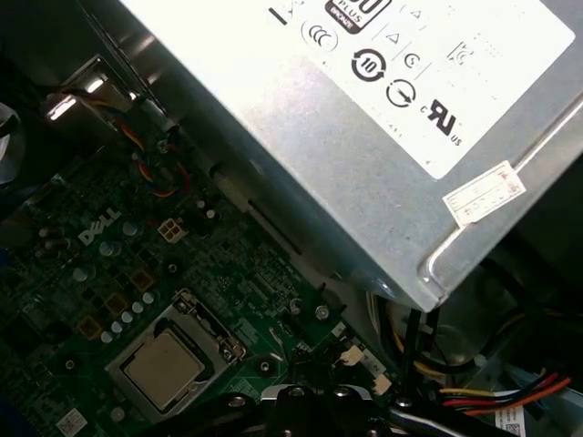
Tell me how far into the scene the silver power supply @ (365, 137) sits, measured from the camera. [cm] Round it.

7 centimetres or so.

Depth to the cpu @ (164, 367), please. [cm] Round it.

Around 19 centimetres.

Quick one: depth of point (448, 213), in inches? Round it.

Roughly 3 inches from the viewpoint.

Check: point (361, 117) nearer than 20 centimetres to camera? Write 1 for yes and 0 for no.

1

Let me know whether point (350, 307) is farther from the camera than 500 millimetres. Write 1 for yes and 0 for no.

0

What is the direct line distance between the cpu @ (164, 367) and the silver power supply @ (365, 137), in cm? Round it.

roughly 18 centimetres

